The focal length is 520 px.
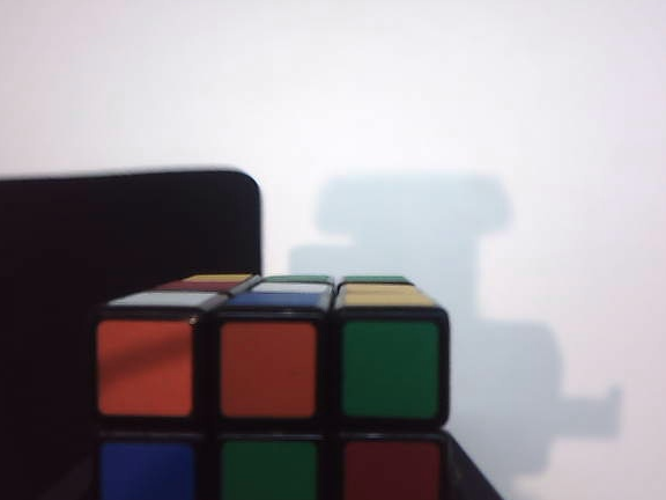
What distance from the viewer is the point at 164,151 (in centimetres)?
24.8

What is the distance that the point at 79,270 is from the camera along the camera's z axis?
24.3 cm

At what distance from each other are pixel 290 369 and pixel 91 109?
219 mm

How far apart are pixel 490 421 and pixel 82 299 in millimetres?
190

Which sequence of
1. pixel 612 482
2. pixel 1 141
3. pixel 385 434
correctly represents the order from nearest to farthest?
pixel 385 434
pixel 612 482
pixel 1 141

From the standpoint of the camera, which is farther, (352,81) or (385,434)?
(352,81)

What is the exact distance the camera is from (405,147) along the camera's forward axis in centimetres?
24.1

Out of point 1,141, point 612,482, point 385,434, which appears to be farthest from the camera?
point 1,141

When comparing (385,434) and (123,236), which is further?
(123,236)

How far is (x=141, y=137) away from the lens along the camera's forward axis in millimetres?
250

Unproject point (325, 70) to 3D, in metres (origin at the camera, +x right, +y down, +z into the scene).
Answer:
(-0.004, -0.084, 0.247)

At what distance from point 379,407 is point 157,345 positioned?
0.036m

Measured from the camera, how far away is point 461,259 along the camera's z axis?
0.235 m

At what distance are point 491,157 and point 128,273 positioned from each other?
6.82 inches

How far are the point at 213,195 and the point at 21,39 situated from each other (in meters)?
0.126

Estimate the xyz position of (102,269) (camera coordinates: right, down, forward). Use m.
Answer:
(-0.106, 0.009, 0.242)

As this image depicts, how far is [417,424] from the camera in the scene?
8.2 cm

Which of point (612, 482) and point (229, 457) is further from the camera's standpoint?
point (612, 482)

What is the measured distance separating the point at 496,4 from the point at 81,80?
7.85 inches

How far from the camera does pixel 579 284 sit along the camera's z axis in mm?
230

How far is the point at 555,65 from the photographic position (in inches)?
9.42

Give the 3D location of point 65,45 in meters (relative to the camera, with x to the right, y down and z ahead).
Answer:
(-0.130, -0.099, 0.256)

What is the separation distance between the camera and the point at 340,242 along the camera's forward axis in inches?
9.41
